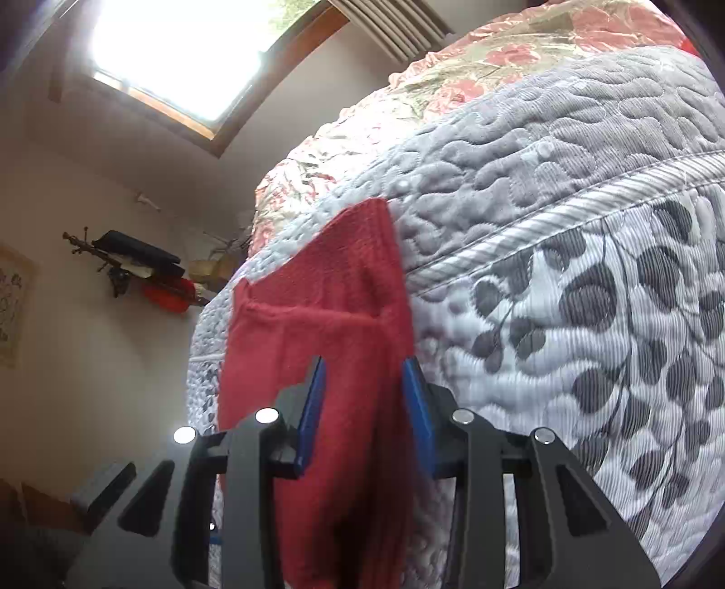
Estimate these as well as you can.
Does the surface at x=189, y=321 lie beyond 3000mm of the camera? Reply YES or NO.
NO

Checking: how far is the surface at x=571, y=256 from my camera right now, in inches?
The camera is 3.3in from the surface at x=571, y=256.

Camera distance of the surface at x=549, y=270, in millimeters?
I'd say 90mm.

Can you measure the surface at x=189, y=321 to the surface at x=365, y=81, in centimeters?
roughly 231.9cm

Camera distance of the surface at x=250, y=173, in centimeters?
186.0cm.

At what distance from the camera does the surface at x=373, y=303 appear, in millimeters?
Its depth is about 155mm.

